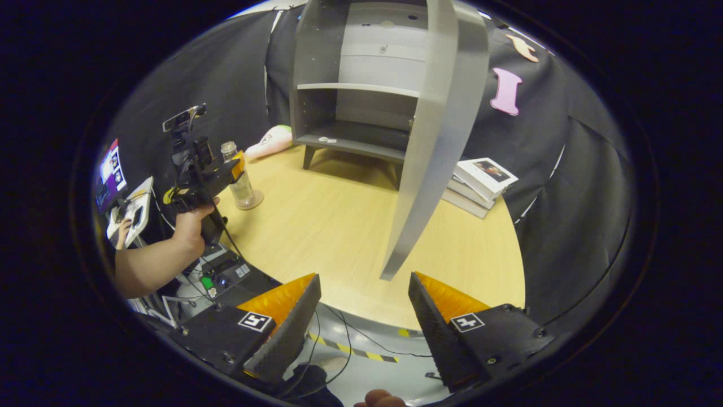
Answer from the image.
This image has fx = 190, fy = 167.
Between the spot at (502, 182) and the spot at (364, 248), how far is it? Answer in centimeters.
48.3
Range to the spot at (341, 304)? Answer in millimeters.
280
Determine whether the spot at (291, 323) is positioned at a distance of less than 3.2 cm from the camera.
no
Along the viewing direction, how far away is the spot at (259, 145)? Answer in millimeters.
596
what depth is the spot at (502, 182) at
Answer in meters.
0.439
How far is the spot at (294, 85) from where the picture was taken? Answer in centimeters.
35.7
